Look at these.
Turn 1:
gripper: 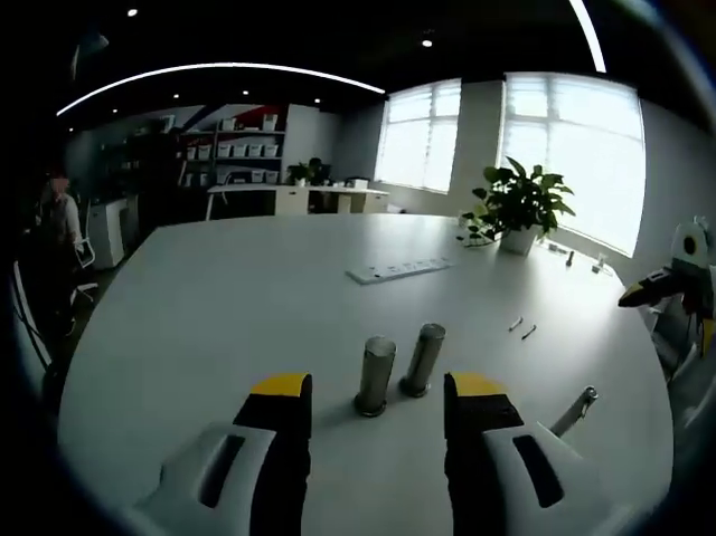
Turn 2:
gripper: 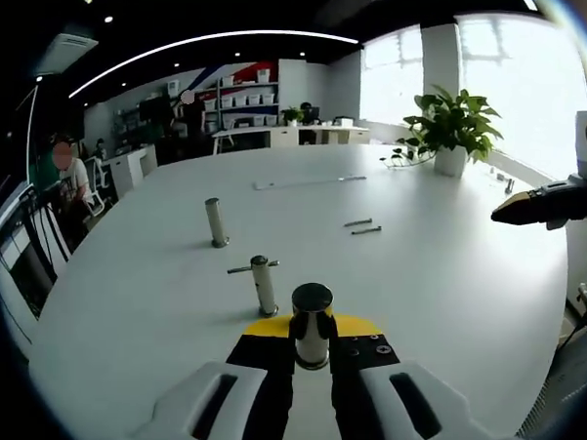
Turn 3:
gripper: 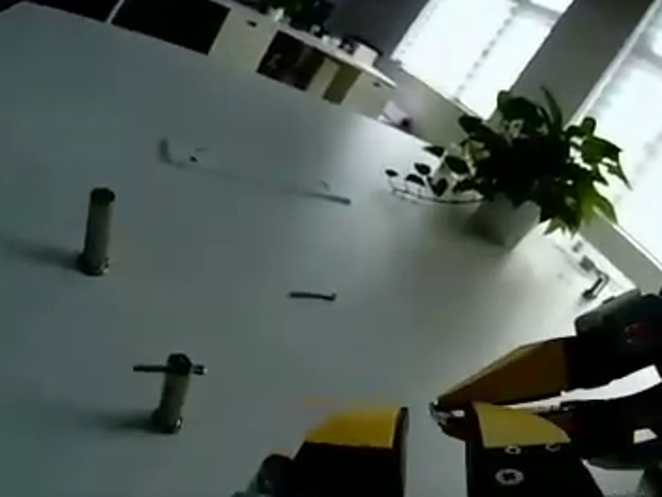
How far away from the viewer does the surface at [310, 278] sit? 41 cm.
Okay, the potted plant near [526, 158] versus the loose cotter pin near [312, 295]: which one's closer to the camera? The loose cotter pin.
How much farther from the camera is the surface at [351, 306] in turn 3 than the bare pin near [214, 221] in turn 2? 15 cm.
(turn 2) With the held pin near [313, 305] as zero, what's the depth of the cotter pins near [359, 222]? 22 cm.
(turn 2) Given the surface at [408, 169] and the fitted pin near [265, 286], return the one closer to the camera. The fitted pin near [265, 286].
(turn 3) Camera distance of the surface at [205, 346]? 28 cm.
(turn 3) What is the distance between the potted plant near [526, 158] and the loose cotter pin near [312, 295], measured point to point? 60 cm.
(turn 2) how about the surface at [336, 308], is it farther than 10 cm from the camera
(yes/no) Yes.
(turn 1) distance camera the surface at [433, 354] 16 cm.
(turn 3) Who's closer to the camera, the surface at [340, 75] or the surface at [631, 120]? The surface at [631, 120].
